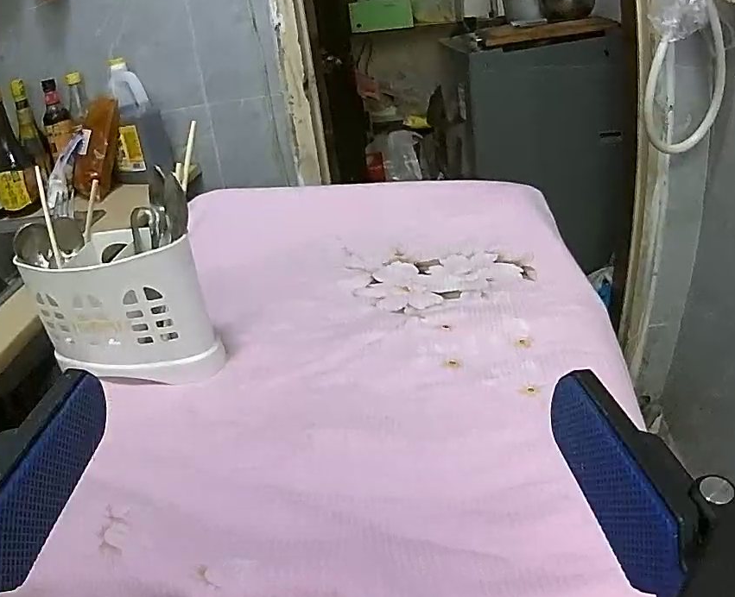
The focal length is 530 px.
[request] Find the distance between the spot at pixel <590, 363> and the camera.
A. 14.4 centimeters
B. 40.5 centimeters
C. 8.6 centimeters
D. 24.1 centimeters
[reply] B
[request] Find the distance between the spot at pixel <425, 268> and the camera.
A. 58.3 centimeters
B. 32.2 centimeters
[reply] A
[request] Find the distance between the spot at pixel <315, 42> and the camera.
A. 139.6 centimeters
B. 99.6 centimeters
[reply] B
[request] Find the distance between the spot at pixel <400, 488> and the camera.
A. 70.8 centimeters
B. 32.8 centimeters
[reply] B
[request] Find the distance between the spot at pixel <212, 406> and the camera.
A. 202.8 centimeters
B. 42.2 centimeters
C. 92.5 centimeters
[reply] B
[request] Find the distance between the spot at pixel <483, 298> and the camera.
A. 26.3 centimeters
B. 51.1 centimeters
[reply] B
